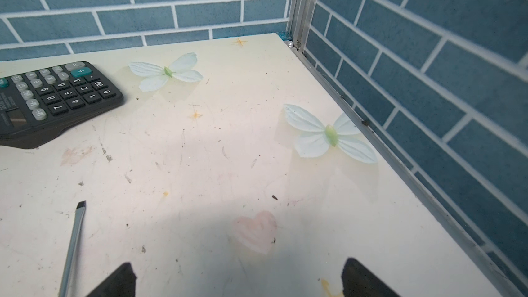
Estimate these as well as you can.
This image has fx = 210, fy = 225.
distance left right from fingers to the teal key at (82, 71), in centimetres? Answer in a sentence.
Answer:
Relative to the jaws, the side-to-side position of the teal key at (82, 71) is 20.2 cm left.
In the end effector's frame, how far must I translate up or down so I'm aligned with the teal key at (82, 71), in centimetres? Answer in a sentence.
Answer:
The TCP, moving up or down in the tool frame to center on the teal key at (82, 71), needs to go 5.0 cm up.
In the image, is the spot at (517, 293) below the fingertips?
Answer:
Yes.
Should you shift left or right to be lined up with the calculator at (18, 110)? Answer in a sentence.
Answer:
To reach the calculator at (18, 110), the hand has to go left.
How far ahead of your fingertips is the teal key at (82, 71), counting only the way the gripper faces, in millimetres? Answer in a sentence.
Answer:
The forward distance from the fingertips along the gripper's pointing direction to the teal key at (82, 71) is 236 mm.
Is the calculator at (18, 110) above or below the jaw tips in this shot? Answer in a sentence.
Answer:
In the shot, the calculator at (18, 110) is above the jaw tips.
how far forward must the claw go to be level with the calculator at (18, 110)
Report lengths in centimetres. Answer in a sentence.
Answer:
Looking down the gripper's axis, the fingertips are behind the calculator at (18, 110) by 15.5 cm.
